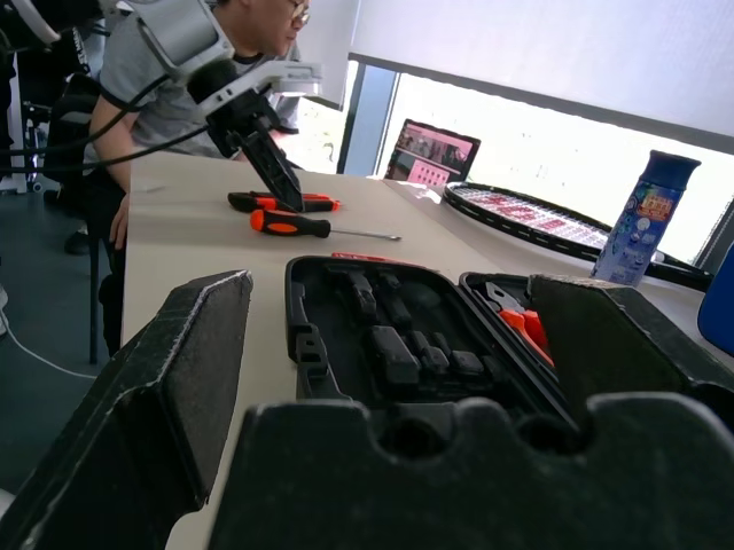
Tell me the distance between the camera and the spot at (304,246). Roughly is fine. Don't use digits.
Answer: Eighteen inches
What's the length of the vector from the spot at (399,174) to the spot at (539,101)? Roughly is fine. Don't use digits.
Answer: Fourteen inches
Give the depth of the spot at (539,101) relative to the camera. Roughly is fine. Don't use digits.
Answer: Thirty-five inches
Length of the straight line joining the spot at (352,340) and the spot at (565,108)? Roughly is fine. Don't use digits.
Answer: Thirty inches
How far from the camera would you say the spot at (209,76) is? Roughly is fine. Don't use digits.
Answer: Fifteen inches
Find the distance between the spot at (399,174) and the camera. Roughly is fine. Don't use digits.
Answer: Forty-four inches
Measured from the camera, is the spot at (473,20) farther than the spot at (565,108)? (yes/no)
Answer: Yes
